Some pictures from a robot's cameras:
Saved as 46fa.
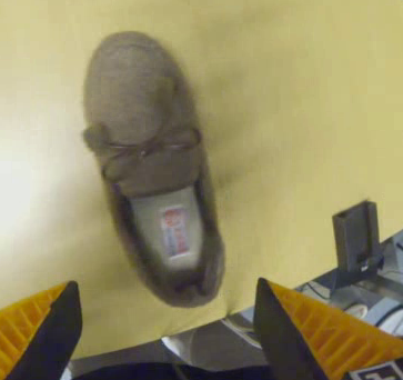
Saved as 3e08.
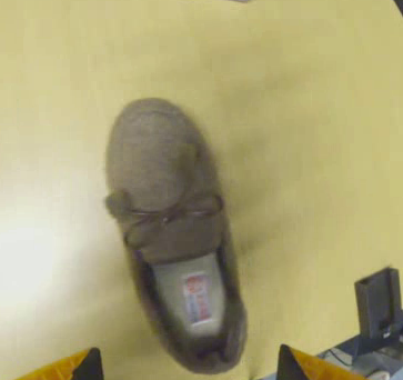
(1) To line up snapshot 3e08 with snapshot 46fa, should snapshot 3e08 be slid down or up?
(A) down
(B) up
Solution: (B) up
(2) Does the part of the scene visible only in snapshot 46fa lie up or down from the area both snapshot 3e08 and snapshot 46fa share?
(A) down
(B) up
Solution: (A) down
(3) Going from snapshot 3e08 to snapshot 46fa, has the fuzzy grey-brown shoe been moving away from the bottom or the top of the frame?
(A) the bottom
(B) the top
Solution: (A) the bottom
